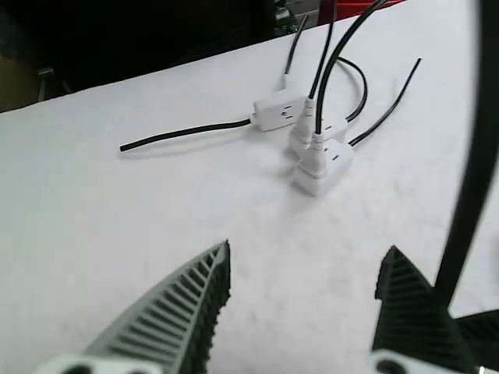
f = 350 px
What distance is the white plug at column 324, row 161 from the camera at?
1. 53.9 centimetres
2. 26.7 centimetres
2
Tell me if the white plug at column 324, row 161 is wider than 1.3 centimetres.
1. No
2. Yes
2
